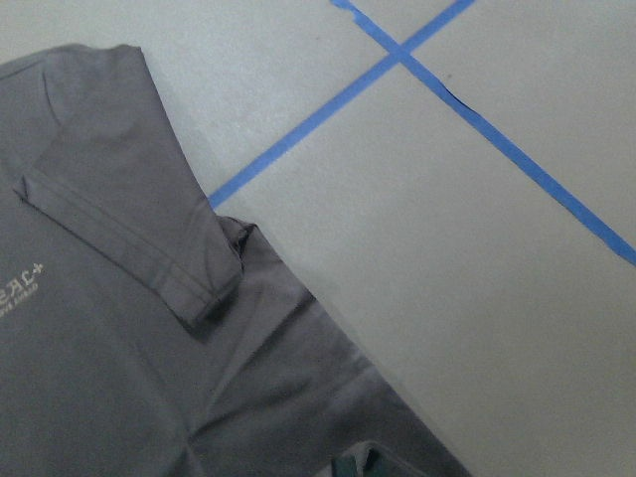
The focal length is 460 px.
[request] is pixel 242,32 more distant from the lens than pixel 547,241
[reply] yes
[request] How far into the scene is pixel 247,239, counting from the camera (centimetres)? Reply in plain English.
[reply] Its depth is about 29.6 centimeters.
[request] whats closer to the camera pixel 120,49 or pixel 508,256
Reply in plain English.
[reply] It's pixel 508,256.
[request] From the camera, how far is pixel 238,115 (centimetres)? Reply in plain English.
[reply] Maybe 32.7 centimeters.
[request] What's the depth of pixel 563,155 in this frame (centimetres)? Reply in plain English.
[reply] Somewhere near 29.4 centimeters.
[request] Calculate the distance from pixel 508,256 to pixel 547,241. Answer in centimetres. Reply in plain English.
[reply] Close to 2.5 centimeters.
[request] If you measured straight from pixel 120,49 to pixel 242,32 with a ruler, what would you get (centimetres)? Reply in plain English.
[reply] My estimate is 9.6 centimeters.
